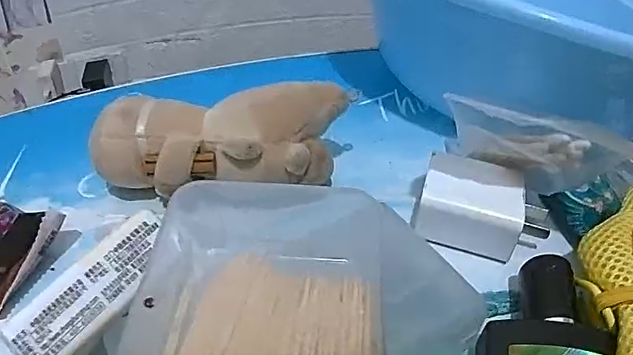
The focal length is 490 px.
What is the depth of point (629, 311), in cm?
13.2
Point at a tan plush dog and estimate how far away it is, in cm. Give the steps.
Position in the image: (260, 134)
Edge pixels: (89, 151), (323, 132)
Apparent size = √((323 - 89)² + (151 - 132)²) = 235 px
Physical size ≈ 10.3 cm
Depth = focal length × physical size / apparent size = 490 × 10.3 / 235 = 21.5 cm
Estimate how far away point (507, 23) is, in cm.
17.0
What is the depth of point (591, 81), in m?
0.174
